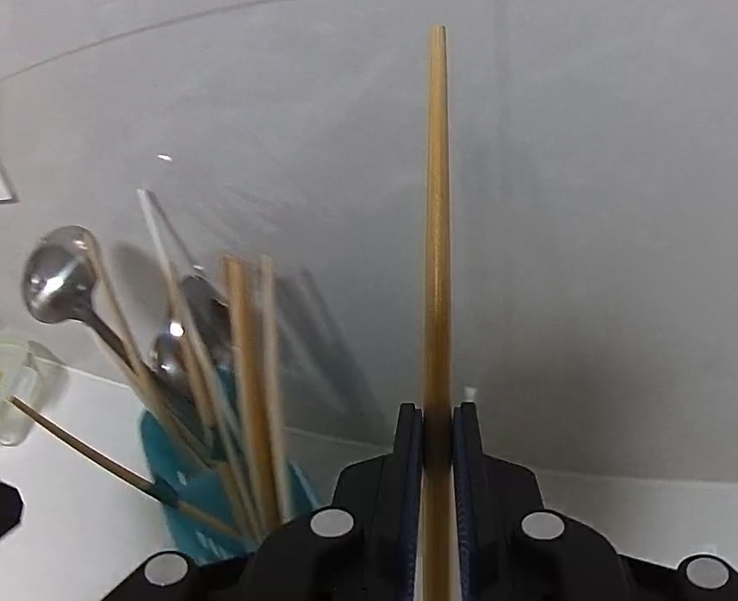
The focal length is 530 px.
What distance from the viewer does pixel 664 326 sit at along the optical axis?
24.6 cm

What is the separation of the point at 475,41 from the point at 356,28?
4.9cm

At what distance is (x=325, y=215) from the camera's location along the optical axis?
0.894ft

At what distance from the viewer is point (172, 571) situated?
0.071 m

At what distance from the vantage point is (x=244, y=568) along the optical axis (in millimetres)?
79

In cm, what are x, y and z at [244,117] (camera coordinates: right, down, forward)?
(-6.3, -8.9, 24.6)

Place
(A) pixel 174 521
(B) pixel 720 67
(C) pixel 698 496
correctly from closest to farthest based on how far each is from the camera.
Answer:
(B) pixel 720 67 → (A) pixel 174 521 → (C) pixel 698 496

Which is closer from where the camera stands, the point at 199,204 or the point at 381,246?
the point at 381,246

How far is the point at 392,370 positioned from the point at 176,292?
5.86 inches

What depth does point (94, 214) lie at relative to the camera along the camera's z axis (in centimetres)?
34.3

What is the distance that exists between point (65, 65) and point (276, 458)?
261mm

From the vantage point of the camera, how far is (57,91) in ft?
0.899

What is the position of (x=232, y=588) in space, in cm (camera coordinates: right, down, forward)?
(-2.3, 4.6, 7.5)

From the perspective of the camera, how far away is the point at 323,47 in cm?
20.7

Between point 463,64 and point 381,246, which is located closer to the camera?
point 463,64

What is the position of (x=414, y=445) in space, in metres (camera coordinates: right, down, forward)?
(0.009, 0.031, 0.109)

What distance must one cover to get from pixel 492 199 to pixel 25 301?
0.289 meters

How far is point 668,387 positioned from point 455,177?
0.595 ft

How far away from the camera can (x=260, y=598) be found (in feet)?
0.213

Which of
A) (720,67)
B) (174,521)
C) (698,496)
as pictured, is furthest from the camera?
(698,496)

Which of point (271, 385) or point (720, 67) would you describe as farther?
point (271, 385)

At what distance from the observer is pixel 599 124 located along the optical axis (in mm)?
189

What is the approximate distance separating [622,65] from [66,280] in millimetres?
312
